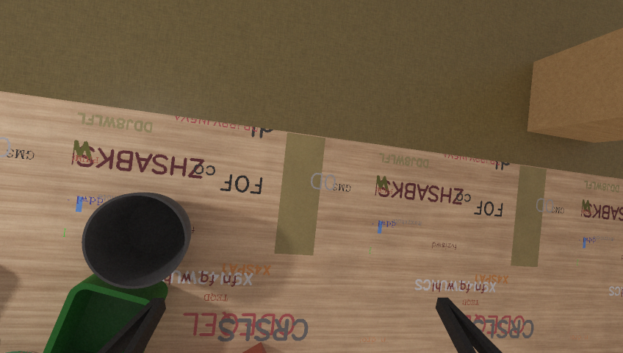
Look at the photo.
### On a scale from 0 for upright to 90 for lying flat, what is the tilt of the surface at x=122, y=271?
5 deg

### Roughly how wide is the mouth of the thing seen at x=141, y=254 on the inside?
89 millimeters

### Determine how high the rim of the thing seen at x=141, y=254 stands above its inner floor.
78 millimeters

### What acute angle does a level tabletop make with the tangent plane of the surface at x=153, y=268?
81 deg

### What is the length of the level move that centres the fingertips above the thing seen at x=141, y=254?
125 millimeters

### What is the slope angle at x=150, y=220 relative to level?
0 deg

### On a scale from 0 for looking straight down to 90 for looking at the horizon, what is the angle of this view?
13 deg

